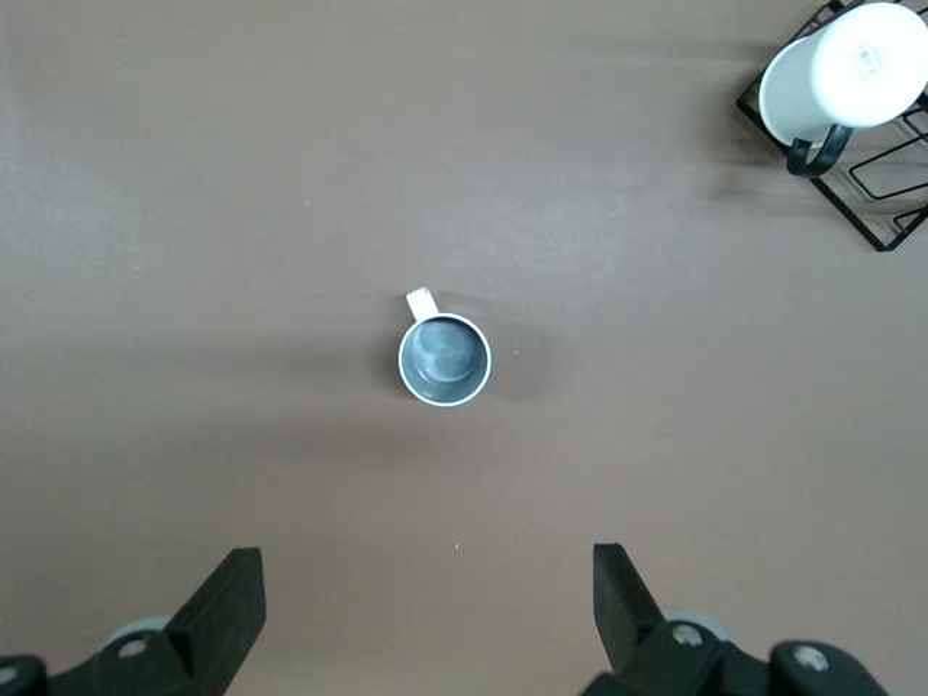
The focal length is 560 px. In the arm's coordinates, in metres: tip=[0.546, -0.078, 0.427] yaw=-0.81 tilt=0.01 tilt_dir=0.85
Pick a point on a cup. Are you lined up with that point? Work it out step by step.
Cup: pixel (445, 361)
Spot straight below the gripper: (453, 365)
Error right in the image ≈ -0.009 m
Error up in the image ≈ 0.004 m
Image right, in the arm's axes = (cos(yaw), sin(yaw)) = (cos(-0.81), sin(-0.81)) = (0.689, -0.724)
Image up, in the arm's axes = (-sin(yaw), cos(yaw)) = (0.724, 0.689)
Move = error right × image right + error up × image up = -0.009 × (0.689, -0.724) + 0.004 × (0.724, 0.689) = (-0.003, 0.009) m
Target = tip + move = (0.546, -0.078) + (-0.003, 0.009) = (0.543, -0.069) m
Length of the move = √((-0.003)² + 0.009²) = 0.009 m
Lined up (within 0.02 m)? 0.009 < 0.02, so yes
